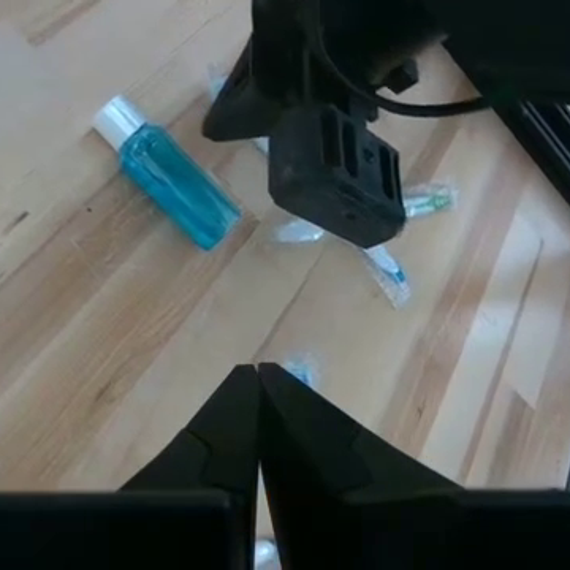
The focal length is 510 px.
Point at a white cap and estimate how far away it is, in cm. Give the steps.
Position in the image: (121, 121)
Endpoints: (102, 136), (132, 107)
Size in the image = sqrt((132 - 102)^2 + (136 - 107)^2) = 42 px
True size ≈ 2.1 cm
Depth = focal length * true size / size in the image = 510 * 2.1 / 42 = 25.5 cm
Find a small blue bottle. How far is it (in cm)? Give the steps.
Position in the image: (163, 171)
Endpoints: (102, 109), (227, 233)
Size in the image = sqrt((227 - 102)^2 + (233 - 109)^2) = 176 px
True size ≈ 9.1 cm
Depth = focal length * true size / size in the image = 510 * 9.1 / 176 = 26.4 cm
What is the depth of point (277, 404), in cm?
8.4
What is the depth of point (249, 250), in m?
0.303
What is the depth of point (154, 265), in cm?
27.1
